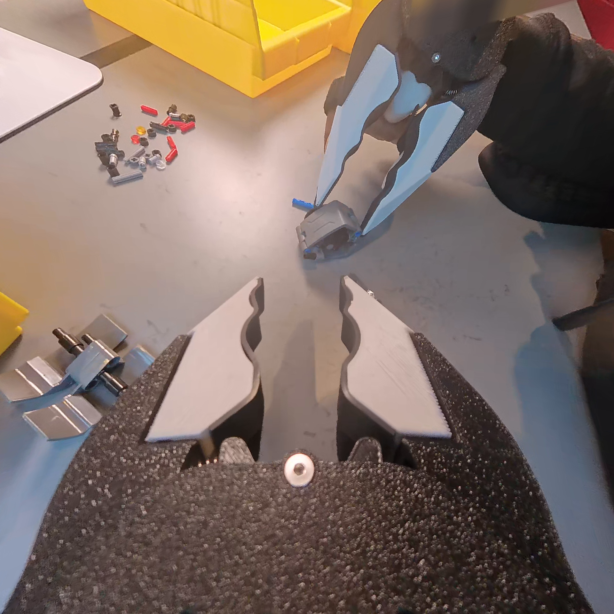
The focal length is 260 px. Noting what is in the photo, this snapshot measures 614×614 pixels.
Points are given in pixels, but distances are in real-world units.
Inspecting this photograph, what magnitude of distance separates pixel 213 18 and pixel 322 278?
288 millimetres

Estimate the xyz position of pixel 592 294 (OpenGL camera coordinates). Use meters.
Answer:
(0.277, 0.012, -0.250)

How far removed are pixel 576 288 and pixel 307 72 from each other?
0.415m

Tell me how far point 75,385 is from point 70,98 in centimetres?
28.6

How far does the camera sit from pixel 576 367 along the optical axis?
21.0cm

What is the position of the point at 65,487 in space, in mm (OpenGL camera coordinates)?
(-110, -82, -117)

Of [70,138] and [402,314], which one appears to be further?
[70,138]

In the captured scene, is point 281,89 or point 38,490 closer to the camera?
point 38,490

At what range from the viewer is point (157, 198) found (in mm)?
218

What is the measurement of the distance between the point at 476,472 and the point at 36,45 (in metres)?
0.506

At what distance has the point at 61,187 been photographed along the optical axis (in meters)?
0.207

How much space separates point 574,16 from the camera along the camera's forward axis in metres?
0.483

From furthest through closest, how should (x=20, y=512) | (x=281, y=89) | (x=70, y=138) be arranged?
(x=281, y=89)
(x=70, y=138)
(x=20, y=512)

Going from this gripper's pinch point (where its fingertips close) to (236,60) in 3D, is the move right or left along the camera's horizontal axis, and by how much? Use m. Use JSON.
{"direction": "left", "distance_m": 0.076}

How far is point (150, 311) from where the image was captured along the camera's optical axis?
0.574ft

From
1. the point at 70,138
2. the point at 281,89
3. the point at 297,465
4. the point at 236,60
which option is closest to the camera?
the point at 297,465

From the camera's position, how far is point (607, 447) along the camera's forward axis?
179mm

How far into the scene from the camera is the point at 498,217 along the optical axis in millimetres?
281

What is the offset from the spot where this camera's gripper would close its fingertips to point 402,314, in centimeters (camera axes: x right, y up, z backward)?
(7.7, -2.0, -5.4)

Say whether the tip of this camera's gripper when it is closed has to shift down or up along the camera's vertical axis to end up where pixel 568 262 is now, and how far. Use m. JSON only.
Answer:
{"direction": "up", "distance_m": 0.032}

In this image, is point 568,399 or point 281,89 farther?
point 281,89

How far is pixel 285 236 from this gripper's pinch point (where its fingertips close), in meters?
0.086

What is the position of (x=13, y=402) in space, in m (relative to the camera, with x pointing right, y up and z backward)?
(-0.140, -0.045, -0.123)

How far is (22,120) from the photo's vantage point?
0.226 m

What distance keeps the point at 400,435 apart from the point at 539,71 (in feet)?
1.125

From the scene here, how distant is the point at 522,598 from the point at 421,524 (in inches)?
0.57

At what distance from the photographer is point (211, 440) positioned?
0.205 feet
